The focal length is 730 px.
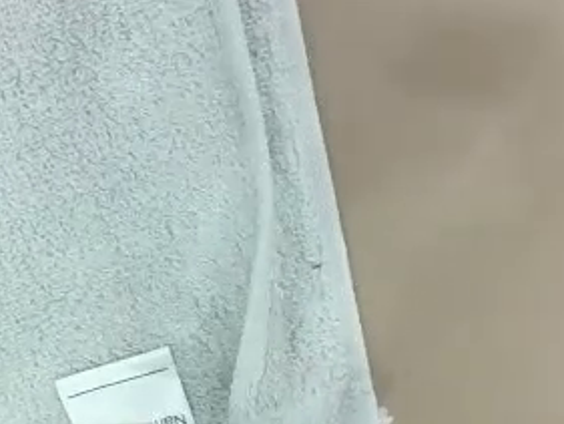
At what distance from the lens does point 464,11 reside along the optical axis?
0.183m

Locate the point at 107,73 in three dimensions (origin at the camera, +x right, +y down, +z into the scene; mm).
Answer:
(-41, -34, 169)

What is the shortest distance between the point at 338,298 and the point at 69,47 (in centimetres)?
9.4

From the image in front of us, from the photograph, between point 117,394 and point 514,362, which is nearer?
point 117,394

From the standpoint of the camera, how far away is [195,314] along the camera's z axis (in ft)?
0.608

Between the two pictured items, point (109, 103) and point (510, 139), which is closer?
point (109, 103)

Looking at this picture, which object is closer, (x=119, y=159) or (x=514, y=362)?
(x=119, y=159)

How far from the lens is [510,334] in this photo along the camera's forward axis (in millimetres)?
206

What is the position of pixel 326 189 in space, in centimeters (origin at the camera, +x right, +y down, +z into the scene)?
(1.1, -0.6, 18.6)

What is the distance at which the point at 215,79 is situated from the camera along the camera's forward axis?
174mm

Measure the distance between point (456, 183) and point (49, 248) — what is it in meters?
0.107

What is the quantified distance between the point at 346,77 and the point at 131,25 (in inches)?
2.13

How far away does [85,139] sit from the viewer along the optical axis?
0.171 meters

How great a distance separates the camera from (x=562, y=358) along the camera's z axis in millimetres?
212

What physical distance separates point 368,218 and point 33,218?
0.085 metres

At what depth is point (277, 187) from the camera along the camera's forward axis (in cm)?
18.3

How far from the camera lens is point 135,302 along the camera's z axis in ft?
0.596

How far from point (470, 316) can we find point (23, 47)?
0.139m

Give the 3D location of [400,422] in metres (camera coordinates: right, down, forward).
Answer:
(0.035, 0.060, 0.204)

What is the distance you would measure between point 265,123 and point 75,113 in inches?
1.83

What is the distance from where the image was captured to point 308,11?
0.576ft
